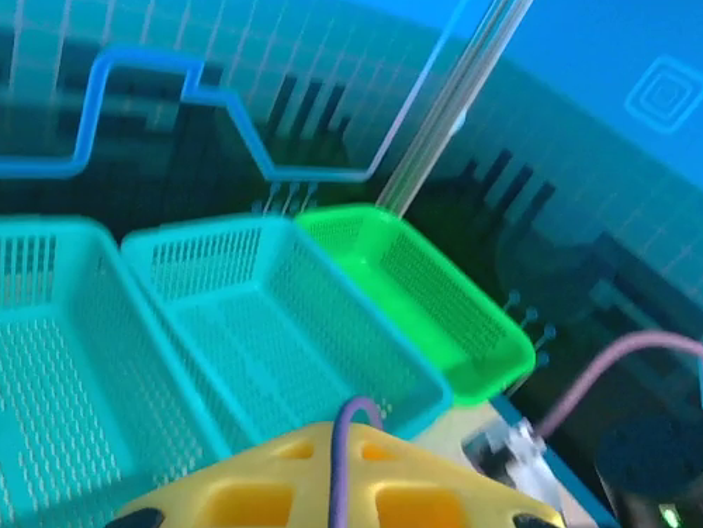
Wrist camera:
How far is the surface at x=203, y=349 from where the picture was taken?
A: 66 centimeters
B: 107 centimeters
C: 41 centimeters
A

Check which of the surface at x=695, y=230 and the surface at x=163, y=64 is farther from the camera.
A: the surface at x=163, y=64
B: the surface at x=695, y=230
B

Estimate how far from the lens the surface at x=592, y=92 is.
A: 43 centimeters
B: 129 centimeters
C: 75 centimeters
C

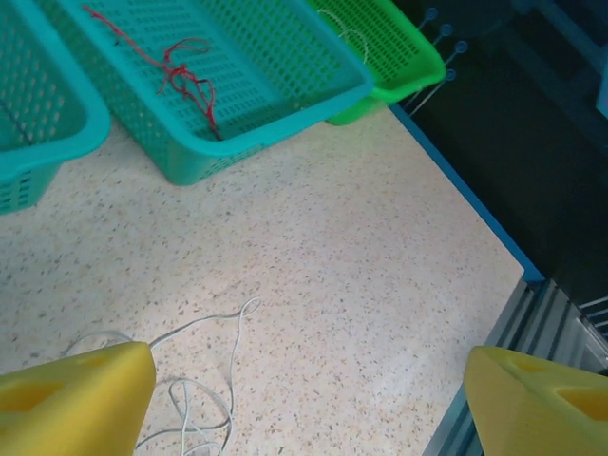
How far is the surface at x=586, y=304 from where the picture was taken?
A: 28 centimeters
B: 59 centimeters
B

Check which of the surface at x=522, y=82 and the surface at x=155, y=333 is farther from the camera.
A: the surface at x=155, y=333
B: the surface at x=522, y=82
B

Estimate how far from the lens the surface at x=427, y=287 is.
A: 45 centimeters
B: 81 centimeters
A

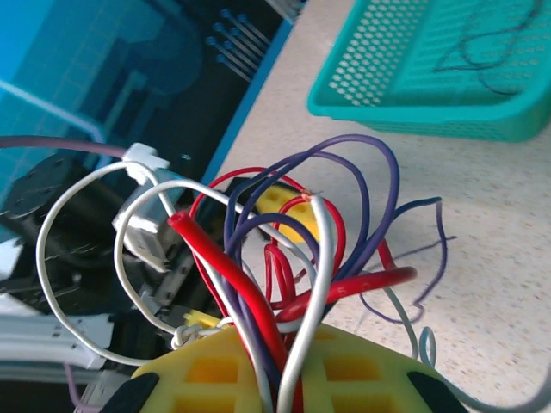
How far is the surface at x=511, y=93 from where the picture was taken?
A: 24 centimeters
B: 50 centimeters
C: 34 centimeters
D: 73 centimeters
C

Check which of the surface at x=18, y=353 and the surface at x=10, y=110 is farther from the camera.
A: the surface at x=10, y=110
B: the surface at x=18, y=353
A

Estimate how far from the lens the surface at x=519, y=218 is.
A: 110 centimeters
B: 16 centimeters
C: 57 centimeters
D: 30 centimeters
D

